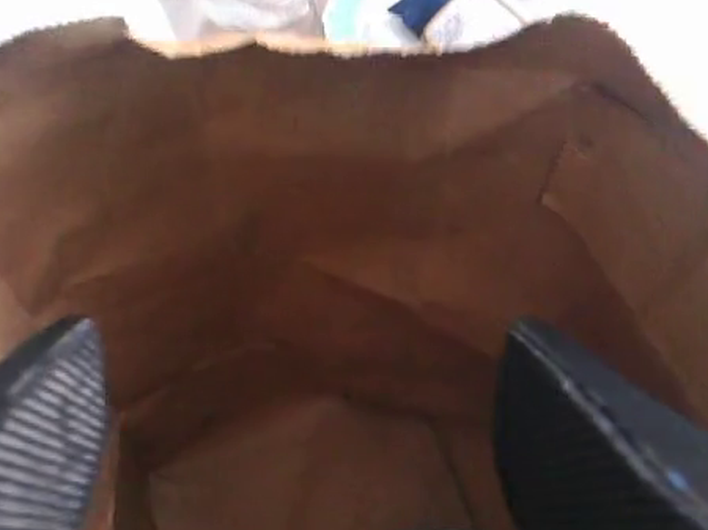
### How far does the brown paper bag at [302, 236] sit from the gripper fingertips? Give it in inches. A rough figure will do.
I estimate 6 inches.

